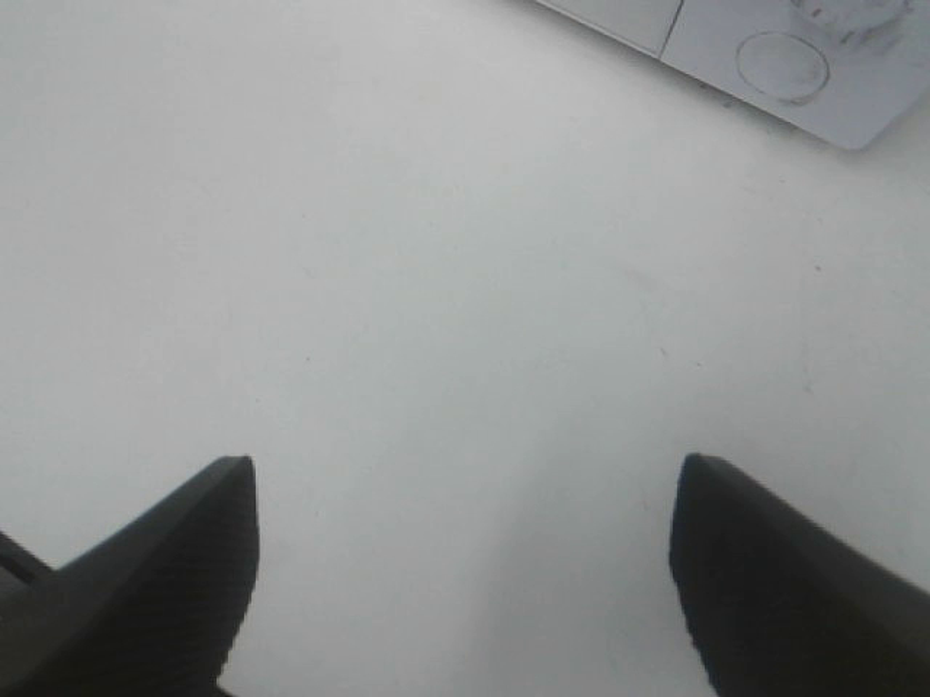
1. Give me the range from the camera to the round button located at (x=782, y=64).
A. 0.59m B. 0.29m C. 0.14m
B. 0.29m
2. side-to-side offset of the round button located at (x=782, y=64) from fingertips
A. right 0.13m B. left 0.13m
A. right 0.13m
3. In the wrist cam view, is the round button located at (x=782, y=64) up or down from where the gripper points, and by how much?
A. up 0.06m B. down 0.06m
A. up 0.06m
